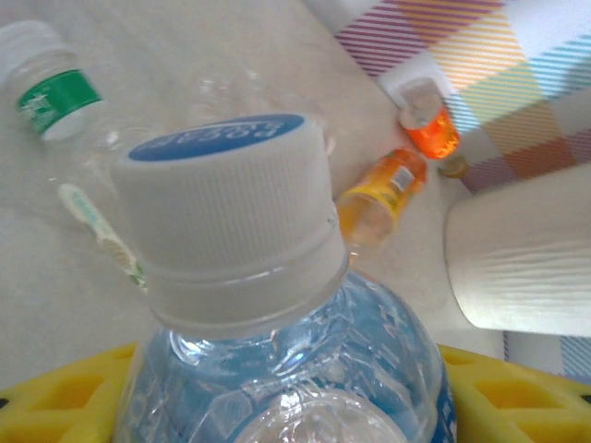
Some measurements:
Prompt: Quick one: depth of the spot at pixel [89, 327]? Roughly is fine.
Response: I'd estimate 21 centimeters.

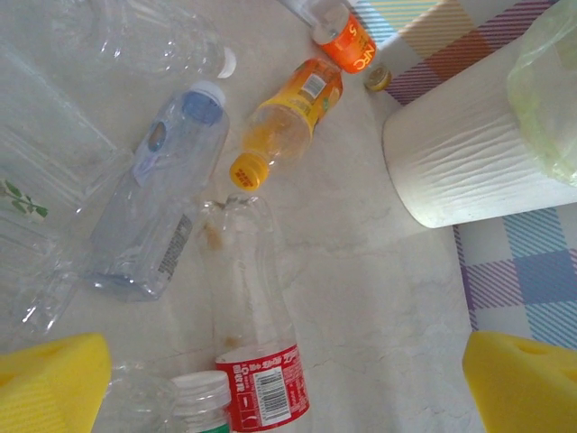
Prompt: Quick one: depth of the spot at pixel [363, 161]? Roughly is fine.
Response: I'd estimate 52 centimeters.

